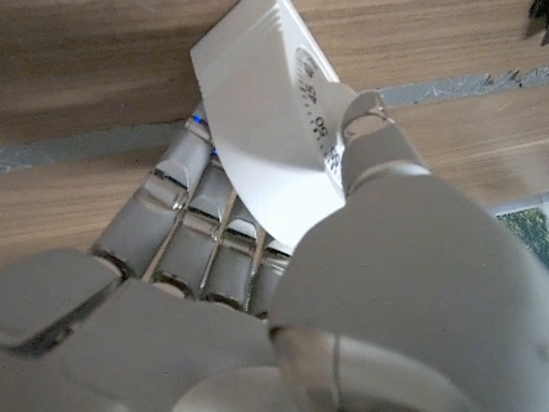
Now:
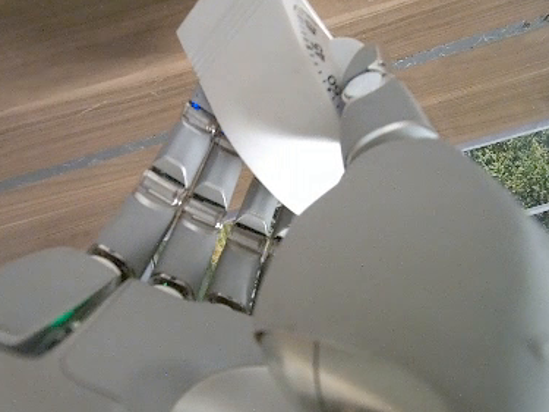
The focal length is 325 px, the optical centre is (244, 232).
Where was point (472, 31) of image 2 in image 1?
[418, 74]
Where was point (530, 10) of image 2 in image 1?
[500, 57]
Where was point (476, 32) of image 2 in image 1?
[424, 78]
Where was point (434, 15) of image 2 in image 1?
[359, 23]
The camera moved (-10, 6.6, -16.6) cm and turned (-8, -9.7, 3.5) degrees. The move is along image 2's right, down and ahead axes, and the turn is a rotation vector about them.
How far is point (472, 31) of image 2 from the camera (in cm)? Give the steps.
Same point in image 1: (418, 74)
Lens distortion: small, but non-square pixels can throw off triangulation
Estimated depth: about 33.4 cm
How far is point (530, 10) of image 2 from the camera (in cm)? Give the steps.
Same point in image 1: (500, 57)
Lens distortion: small, but non-square pixels can throw off triangulation
Estimated depth: about 33.3 cm
